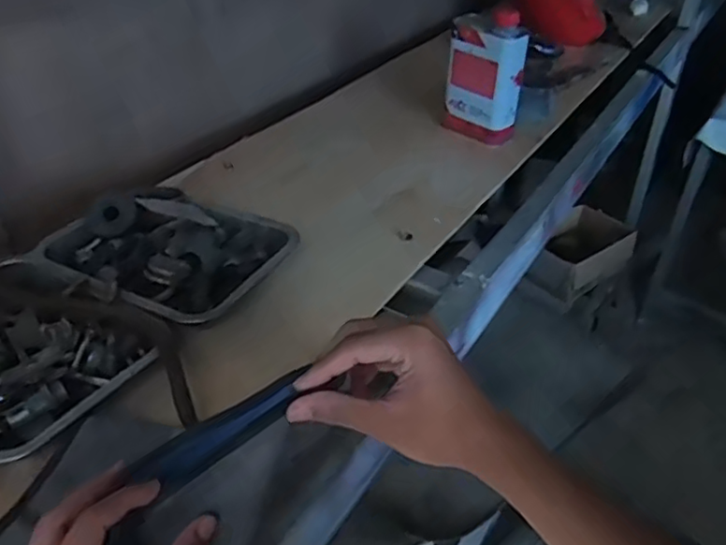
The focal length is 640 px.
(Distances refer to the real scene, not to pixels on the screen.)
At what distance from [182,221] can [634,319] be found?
1.765 metres

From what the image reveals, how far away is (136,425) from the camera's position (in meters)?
0.556

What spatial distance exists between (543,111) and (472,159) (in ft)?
0.766

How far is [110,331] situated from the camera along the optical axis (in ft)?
2.067

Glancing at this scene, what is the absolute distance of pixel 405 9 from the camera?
1.401 metres

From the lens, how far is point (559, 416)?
1.387 meters

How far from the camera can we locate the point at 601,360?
4.832ft

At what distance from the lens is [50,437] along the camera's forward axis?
523 mm

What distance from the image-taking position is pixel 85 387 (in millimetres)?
584

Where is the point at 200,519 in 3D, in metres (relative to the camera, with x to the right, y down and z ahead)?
(-0.098, 0.150, 0.395)

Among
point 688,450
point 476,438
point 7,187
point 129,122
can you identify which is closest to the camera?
point 476,438

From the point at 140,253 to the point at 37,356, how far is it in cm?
16.2

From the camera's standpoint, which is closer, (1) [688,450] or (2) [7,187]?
(2) [7,187]

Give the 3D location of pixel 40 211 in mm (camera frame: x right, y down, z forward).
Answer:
(-422, -80, 865)

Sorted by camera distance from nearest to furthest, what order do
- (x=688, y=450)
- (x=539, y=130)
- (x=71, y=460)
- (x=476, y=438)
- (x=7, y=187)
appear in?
(x=476, y=438) < (x=71, y=460) < (x=7, y=187) < (x=539, y=130) < (x=688, y=450)

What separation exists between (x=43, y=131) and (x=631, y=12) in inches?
52.82

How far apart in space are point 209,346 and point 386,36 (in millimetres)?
968

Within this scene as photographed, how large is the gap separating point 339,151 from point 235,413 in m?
0.594

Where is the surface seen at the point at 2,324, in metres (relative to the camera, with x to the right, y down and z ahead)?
(-0.351, 0.051, 0.646)

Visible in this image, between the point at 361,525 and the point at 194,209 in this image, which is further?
the point at 361,525

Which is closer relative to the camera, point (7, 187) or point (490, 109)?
point (7, 187)

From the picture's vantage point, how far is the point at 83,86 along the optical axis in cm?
85.7

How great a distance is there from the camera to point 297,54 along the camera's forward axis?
1.209m
